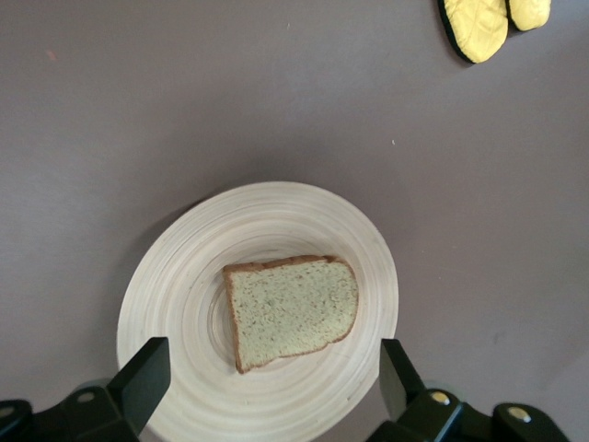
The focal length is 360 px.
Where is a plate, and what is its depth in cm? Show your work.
Location: (289, 400)
Edge pixels: (121, 312), (397, 312)
Span in pixels = 397 − 121 = 276 px
Actual span ≈ 30.2 cm
Depth = focal length × actual span ÷ span in pixels = 360 × 30.2 ÷ 276 = 39.4 cm
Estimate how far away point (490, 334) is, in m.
0.565
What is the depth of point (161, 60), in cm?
32.5
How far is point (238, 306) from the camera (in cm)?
36.1
